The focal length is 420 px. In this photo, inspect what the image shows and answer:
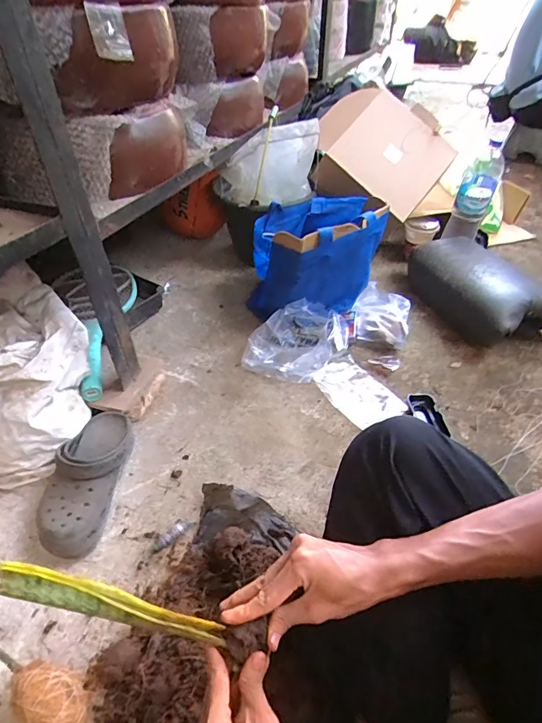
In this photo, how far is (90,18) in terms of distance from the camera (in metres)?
0.578

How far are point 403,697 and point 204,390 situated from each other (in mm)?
577

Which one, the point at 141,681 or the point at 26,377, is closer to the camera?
the point at 141,681

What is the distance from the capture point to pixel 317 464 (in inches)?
29.06

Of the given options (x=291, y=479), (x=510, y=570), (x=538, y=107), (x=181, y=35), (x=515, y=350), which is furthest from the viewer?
(x=538, y=107)

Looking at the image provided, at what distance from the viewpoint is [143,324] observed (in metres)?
1.031

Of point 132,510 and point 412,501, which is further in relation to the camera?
point 132,510

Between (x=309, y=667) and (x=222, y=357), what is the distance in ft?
1.972

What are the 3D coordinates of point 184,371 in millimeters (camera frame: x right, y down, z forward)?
(-183, 22, 886)

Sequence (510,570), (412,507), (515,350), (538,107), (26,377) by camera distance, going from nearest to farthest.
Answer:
1. (510,570)
2. (412,507)
3. (26,377)
4. (515,350)
5. (538,107)

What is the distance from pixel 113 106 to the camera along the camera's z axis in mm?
648

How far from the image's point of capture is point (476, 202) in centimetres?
107.8

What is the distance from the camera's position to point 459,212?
1.128 m

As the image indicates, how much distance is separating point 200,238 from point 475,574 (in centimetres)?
116.1

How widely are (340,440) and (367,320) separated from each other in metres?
0.320

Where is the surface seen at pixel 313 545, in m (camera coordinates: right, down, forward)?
(0.039, 0.168, 0.383)

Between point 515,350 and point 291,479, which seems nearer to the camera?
point 291,479

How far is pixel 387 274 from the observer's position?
117.1cm

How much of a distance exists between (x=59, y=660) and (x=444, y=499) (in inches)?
20.09

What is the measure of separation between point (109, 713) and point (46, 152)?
26.39 inches

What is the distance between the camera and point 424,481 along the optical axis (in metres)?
0.442

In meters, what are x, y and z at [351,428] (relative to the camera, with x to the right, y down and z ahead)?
(0.150, 0.125, 0.782)

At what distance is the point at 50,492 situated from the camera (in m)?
0.633
